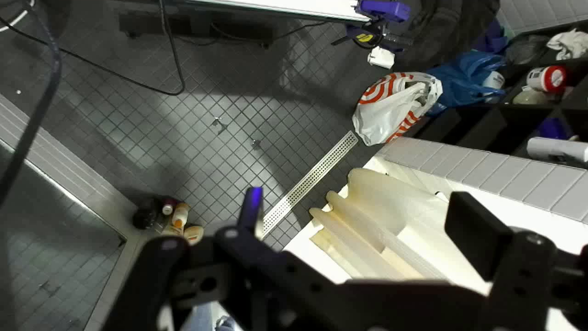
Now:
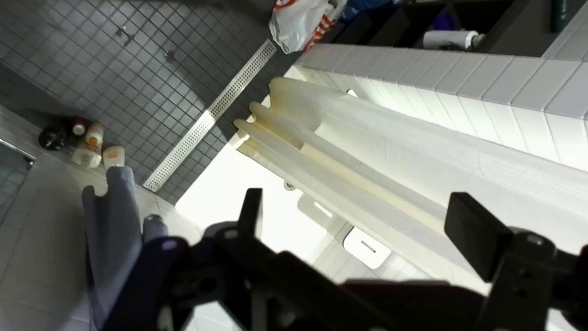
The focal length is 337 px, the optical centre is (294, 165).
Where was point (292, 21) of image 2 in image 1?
[376, 116]
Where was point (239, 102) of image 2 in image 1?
[317, 190]
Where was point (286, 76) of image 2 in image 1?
[366, 167]
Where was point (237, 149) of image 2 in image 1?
[310, 238]
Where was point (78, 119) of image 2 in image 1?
[168, 199]
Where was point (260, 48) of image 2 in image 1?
[342, 139]
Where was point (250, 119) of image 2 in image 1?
[325, 208]
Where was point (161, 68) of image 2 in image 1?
[247, 155]
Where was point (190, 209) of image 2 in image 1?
hidden
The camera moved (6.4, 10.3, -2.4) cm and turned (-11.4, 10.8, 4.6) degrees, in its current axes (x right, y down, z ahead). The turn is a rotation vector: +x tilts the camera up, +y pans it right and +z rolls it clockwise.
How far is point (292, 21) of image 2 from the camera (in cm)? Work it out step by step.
In image 1: (376, 116)
Lens distortion: small
Corrected for the turn = (376, 116) rotated by (11.4, -10.8, -4.6) degrees = (306, 43)
Parallax in y = 43 - 21 = 22 px
Pixels from centre = 43 - 165 = -122 px
Depth = (focal length * move down - pixels from centre * move ahead) / parallax = (337 * 10.3 - (-122) * (-2.4)) / 22 = (3471.1 - 292.8) / 22 = 3178.3 / 22 = 144.5 cm
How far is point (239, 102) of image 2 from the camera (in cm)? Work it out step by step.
In image 1: (317, 190)
Lens distortion: small
Corrected for the turn = (317, 190) rotated by (11.4, -10.8, -4.6) degrees = (252, 123)
Parallax in y = 123 - 102 = 21 px
Pixels from centre = 123 - 165 = -42 px
Depth = (focal length * move down - pixels from centre * move ahead) / parallax = (337 * 10.3 - (-42) * (-2.4)) / 21 = (3471.1 - 100.8) / 21 = 3370.3 / 21 = 160.5 cm
